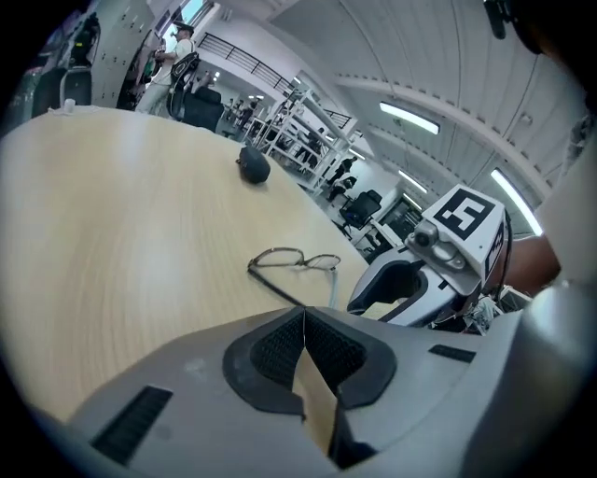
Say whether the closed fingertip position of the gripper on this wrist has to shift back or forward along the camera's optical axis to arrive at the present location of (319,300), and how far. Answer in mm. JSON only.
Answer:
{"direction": "forward", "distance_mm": 75}

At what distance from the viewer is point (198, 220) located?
0.481ft

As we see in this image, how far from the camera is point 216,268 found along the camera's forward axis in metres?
0.126

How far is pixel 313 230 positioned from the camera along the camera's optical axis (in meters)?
0.337

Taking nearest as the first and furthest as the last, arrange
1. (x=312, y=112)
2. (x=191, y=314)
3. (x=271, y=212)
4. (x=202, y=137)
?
(x=191, y=314) → (x=271, y=212) → (x=202, y=137) → (x=312, y=112)

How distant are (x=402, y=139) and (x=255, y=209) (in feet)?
15.083

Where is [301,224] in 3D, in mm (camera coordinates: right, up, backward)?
(0, 26, -315)

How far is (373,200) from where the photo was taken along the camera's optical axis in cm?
267.9

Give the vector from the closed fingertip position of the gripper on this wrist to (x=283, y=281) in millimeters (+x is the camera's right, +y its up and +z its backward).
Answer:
(-32, -4, -61)

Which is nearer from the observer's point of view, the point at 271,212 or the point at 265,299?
the point at 265,299

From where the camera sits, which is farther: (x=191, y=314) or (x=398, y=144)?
(x=398, y=144)

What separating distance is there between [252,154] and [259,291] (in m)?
0.298

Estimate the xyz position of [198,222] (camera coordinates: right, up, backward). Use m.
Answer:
(-0.123, 0.016, -0.145)

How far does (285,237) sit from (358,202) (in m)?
2.944

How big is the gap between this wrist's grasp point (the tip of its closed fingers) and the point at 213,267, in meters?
0.099

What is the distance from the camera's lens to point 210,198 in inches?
7.41

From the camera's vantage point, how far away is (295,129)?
254.5cm

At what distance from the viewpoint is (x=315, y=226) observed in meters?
0.360

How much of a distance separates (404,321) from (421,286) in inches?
1.65

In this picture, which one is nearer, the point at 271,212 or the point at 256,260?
the point at 256,260

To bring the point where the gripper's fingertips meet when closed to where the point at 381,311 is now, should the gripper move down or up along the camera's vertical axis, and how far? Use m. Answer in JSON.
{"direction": "down", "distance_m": 0.110}

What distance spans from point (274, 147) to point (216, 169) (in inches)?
111.77

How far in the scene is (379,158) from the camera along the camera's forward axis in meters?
4.439

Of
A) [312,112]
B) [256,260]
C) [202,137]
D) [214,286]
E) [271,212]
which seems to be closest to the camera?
[214,286]

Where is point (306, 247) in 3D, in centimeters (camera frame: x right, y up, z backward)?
(0.8, -2.2, -25.8)

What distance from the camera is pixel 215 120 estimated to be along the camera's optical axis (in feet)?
4.368

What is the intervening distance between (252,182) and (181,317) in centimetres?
31.0
